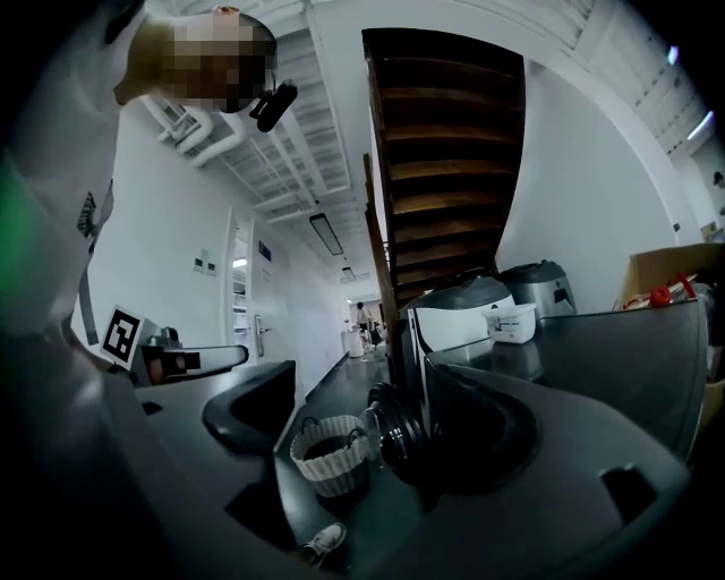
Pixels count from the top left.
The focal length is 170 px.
Need depth of the machine at (469, 330) from the camera.
64 cm

Camera-to-pixel (315, 317) range?
294 cm

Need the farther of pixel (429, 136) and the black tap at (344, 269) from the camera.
not in the image

